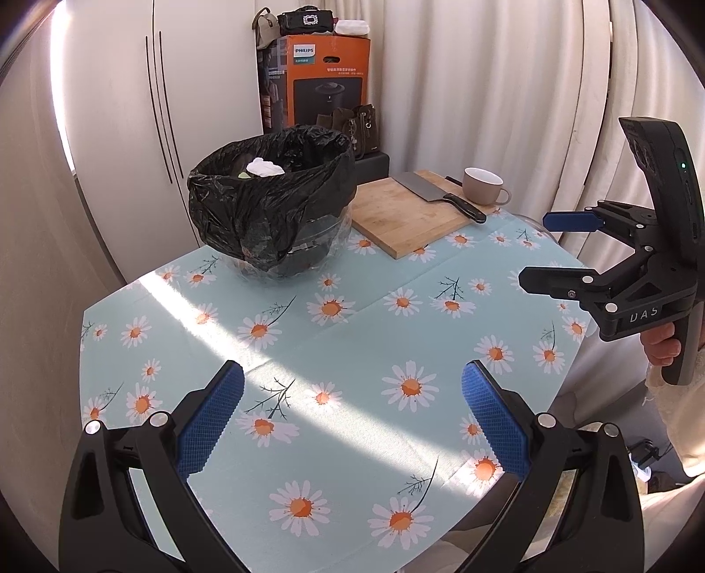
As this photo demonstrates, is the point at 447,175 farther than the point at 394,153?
No

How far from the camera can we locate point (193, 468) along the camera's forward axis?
0.206 ft

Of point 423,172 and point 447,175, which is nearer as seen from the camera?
point 423,172

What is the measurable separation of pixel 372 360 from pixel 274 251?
181 millimetres

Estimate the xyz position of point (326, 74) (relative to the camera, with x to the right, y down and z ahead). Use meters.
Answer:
(-0.113, -0.941, 0.935)

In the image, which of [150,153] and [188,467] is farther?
[150,153]

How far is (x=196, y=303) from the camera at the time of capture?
0.381 m

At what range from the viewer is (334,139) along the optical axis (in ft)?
1.299

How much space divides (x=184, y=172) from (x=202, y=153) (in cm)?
12.6

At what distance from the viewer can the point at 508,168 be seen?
799 millimetres

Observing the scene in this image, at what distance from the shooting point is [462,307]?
0.384m

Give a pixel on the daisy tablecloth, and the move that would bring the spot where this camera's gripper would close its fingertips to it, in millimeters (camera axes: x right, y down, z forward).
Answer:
(353,335), offset (2, 29, 219)

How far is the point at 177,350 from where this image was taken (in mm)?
318

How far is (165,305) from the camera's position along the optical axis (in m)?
0.375

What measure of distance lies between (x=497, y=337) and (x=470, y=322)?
0.047m

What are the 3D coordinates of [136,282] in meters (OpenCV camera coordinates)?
(-0.425, -0.007, 0.412)

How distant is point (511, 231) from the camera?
1.792ft

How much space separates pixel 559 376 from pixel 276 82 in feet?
4.615

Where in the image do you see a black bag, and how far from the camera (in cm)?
(273, 207), 28.4 cm
